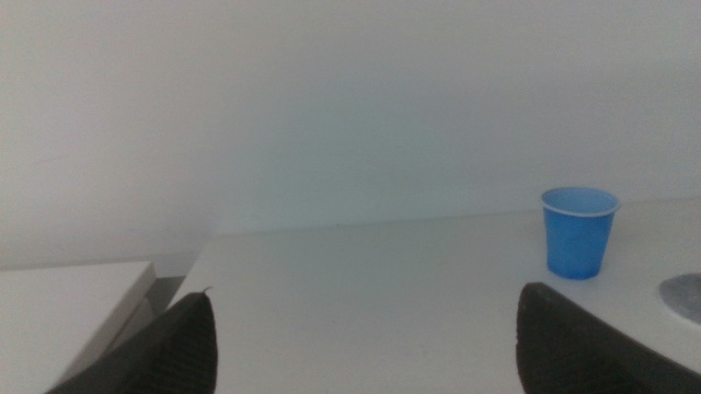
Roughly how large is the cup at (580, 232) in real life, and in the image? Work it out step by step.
Actual size ≈ 9.4 cm
Endpoints: (580, 187), (580, 279)
Size in the image = 279 - 187 = 92 px
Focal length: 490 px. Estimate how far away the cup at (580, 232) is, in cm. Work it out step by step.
Depth = focal length · actual size / size in the image = 490 · 9.4 / 92 = 50.1 cm
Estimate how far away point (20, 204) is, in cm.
64.9
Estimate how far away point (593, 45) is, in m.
0.581
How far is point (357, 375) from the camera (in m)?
0.392
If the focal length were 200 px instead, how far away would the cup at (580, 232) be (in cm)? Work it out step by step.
Depth = focal length · actual size / size in the image = 200 · 9.4 / 92 = 20.4 cm
